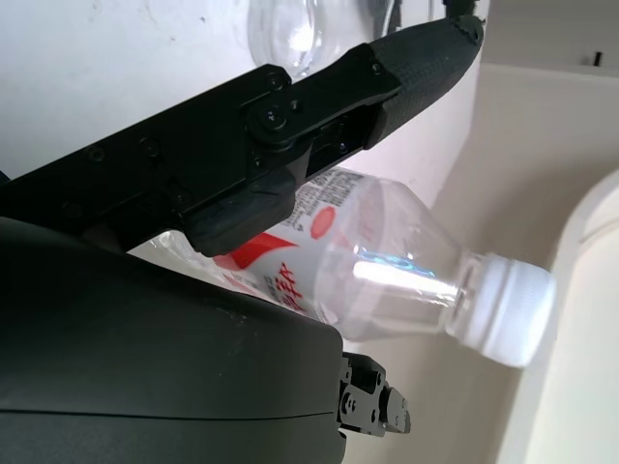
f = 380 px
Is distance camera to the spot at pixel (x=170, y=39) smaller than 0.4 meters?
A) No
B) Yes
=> B)
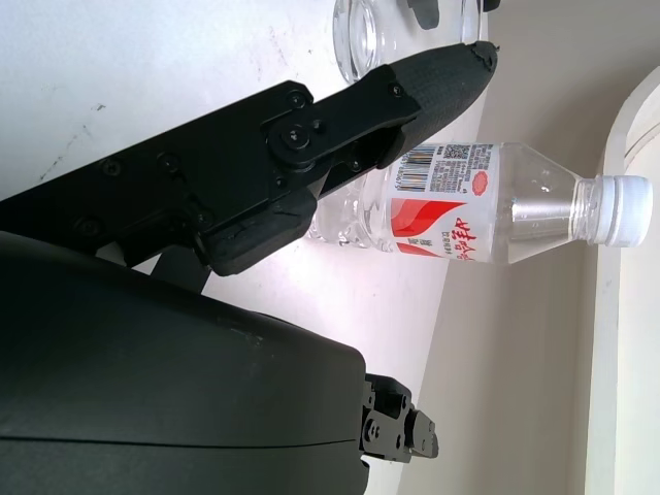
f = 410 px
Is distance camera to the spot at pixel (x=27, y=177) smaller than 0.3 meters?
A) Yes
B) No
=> A)
